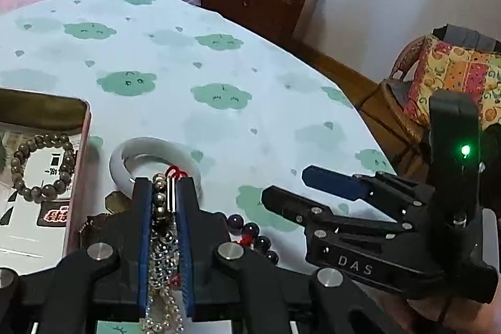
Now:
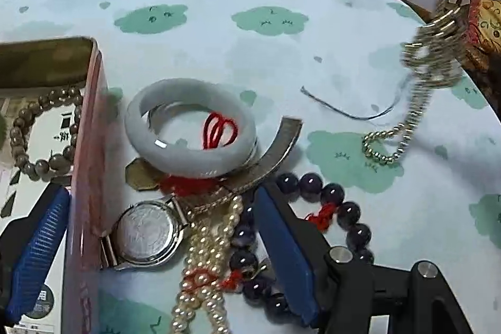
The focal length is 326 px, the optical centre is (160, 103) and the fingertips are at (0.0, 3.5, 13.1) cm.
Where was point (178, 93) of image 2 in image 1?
[146, 148]
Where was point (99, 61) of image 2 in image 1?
[89, 120]
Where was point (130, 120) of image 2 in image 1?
[114, 165]
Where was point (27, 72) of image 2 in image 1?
[25, 113]
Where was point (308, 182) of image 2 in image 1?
[233, 220]
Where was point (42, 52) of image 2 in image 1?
[41, 101]
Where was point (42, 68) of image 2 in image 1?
[38, 113]
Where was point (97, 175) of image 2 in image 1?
[85, 201]
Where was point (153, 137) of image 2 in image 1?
[128, 177]
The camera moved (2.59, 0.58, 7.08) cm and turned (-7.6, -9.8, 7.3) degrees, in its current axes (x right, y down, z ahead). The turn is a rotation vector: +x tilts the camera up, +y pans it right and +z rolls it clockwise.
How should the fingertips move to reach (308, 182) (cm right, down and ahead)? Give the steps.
In image 1: (233, 220)
Lens distortion: too large to triangulate
Depth by eye ≈ 15.9 cm
Right of the camera ≈ 8.0 cm
Down from the camera ≈ 4.2 cm
From the fingertips = (right, down, depth) − fingertips = (8.0, 4.2, 15.9) − (0.0, 3.5, 13.1) = (8.0, 0.7, 2.8) cm
Between the fingers? no
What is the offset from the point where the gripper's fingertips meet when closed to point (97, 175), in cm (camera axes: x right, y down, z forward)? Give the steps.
In image 1: (85, 201)
Lens distortion: small
Without the rotation = (85, 201) rotated by (7.6, 9.8, -7.3) degrees = (153, 159)
Shift in x = 153 − 97 = 56 px
Pixels from centre = 153 − 160 = -7 px
Depth = (focal length × move right − pixels from centre × move ahead) / shift = (326 × 2.59 − (-7) × 7.08) / 56 = (844.34 − (-49.56)) / 56 = 893.9 / 56 = 16.0 cm
Right of the camera = (x − centre x) × depth / focal length = (97 − 160) × 16.0 / 326 = -3.1 cm
Down from the camera = (y − centre y) × depth / focal length = (175 − 103) × 16.0 / 326 = 3.5 cm
From the fingertips = (right, down, depth) − fingertips = (-3.1, 3.5, 16.0) − (0.0, 3.5, 13.1) = (-3.1, 0.0, 2.9) cm
Between the fingers? no
